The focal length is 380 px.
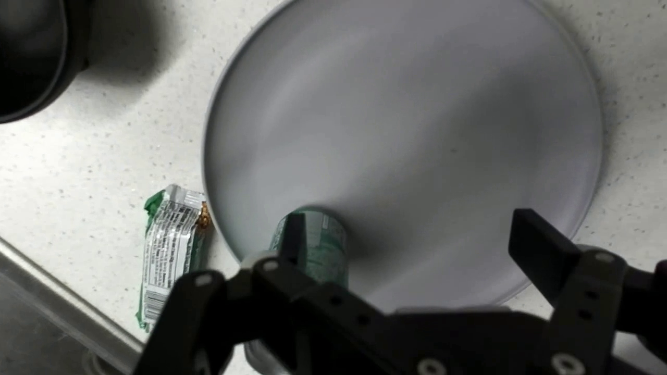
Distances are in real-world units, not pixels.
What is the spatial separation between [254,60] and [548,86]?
18.5cm

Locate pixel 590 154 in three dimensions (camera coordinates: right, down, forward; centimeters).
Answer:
(16.9, -1.9, 25.4)

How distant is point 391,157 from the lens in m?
0.266

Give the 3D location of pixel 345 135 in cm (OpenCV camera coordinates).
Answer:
(0.6, -3.3, 26.0)

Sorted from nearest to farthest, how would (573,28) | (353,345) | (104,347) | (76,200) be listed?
(353,345) → (573,28) → (76,200) → (104,347)

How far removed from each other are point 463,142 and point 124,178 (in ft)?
0.804

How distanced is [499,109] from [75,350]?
61.6 centimetres

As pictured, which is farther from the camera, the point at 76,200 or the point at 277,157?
the point at 76,200

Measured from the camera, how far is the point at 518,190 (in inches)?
10.73

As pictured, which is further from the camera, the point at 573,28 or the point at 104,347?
the point at 104,347

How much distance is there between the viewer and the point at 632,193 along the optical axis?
27.5cm

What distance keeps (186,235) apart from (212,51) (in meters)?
0.128

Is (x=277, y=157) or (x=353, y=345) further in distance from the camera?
(x=277, y=157)

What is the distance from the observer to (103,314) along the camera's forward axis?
335 millimetres

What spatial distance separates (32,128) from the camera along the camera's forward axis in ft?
0.874

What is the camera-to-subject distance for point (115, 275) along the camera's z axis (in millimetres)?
317

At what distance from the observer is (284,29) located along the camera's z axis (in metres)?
0.227

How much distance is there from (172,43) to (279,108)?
0.077 meters

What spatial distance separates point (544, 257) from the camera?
0.131m

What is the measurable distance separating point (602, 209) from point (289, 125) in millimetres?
236

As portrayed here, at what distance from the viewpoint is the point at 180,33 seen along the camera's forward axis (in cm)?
23.9

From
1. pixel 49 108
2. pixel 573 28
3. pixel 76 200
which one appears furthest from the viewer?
pixel 76 200

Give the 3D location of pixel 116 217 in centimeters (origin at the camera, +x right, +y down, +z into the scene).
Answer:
(-17.1, 2.7, 29.5)
